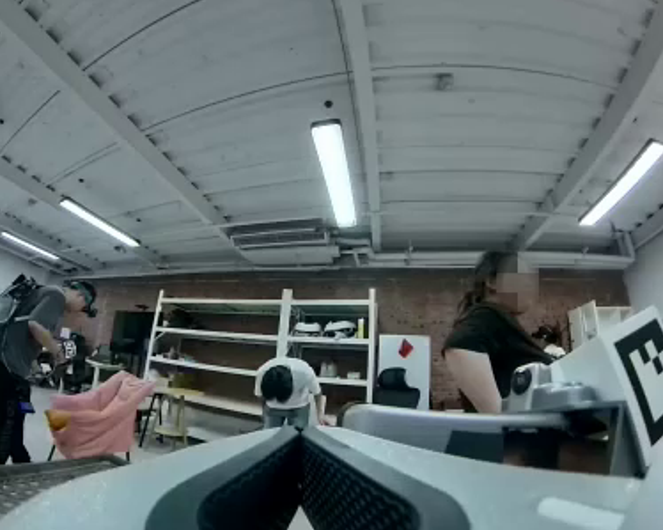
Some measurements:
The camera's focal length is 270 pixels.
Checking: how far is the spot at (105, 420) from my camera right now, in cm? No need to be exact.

roughly 127 cm

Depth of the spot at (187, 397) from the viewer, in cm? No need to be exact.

roughly 269 cm

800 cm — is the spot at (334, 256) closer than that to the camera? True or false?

true

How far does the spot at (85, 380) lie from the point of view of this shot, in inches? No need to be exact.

roughly 126 in

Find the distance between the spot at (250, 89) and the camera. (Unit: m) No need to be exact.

roughly 1.79 m

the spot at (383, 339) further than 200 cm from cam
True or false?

true

